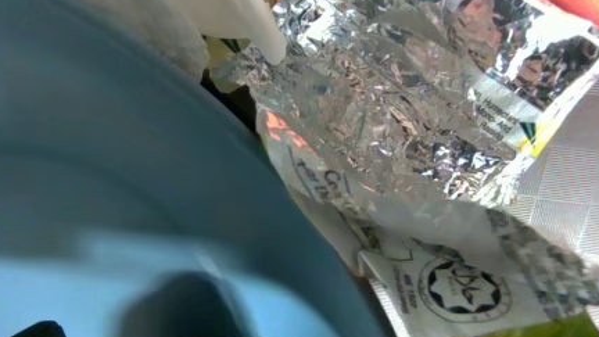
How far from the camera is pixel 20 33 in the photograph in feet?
0.307

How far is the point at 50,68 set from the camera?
9.6cm

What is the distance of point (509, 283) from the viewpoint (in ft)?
0.163

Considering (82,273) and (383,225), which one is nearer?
(383,225)

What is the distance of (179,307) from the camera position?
0.393 ft

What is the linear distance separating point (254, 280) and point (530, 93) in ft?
0.238

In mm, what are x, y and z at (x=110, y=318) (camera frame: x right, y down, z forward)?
(-53, 42, 122)

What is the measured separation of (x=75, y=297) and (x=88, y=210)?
0.091 ft

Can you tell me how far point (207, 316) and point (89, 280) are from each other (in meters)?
0.034

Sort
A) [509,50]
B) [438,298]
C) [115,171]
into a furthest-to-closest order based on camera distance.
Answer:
[115,171] > [509,50] > [438,298]

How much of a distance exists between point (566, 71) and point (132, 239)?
0.337 ft

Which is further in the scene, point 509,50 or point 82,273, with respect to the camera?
point 82,273

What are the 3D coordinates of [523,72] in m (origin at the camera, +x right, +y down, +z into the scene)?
(0.040, -0.017, 0.082)

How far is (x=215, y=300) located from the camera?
11.8 centimetres

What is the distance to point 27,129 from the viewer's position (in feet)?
0.350

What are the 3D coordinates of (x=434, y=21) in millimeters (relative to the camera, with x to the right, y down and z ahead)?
(24, -26, 83)

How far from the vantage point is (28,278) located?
12.1 cm

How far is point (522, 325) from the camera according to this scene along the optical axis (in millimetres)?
49

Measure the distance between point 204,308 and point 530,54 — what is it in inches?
3.78

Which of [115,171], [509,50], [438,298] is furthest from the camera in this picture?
[115,171]

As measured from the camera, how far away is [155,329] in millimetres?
122

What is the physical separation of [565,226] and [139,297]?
0.111m

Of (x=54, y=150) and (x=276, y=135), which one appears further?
(x=54, y=150)
